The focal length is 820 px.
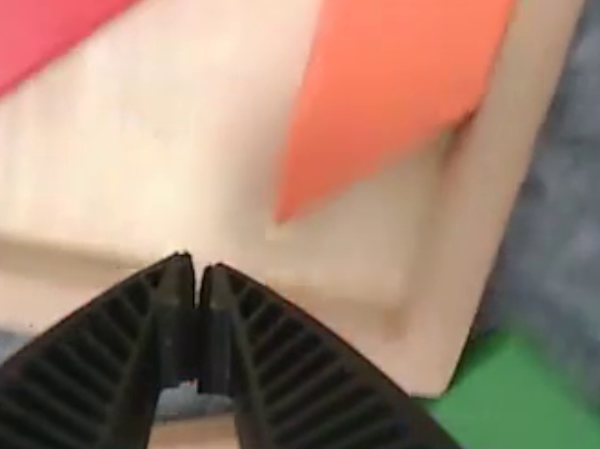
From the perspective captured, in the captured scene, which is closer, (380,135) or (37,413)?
(37,413)

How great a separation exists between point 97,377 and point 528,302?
78 mm

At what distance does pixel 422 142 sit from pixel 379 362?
0.04 m

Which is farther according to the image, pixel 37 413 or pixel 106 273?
pixel 106 273

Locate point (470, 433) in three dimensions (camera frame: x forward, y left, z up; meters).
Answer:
(0.142, -0.028, -0.034)

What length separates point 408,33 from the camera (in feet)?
0.39

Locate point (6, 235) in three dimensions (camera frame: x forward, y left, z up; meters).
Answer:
(0.131, 0.047, -0.002)

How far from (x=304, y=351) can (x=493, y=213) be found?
0.135 ft

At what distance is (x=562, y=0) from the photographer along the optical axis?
0.378ft

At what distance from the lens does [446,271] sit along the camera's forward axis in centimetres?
13.1

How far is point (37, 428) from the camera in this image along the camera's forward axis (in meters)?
0.09

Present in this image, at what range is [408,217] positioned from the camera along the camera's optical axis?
0.13 m

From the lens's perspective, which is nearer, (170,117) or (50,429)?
(50,429)

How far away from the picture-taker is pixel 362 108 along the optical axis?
0.12 metres

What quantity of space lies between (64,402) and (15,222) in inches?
1.82

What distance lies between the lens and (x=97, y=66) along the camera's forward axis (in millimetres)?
120

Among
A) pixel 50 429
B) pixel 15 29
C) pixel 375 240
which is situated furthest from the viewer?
pixel 375 240

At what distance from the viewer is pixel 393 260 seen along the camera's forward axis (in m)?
0.14

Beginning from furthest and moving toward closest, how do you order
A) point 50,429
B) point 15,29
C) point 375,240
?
1. point 375,240
2. point 15,29
3. point 50,429

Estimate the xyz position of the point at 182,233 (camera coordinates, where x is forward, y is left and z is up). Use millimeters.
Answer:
(132, 19, -1)

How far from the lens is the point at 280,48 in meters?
0.12

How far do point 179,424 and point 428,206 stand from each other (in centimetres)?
5.8
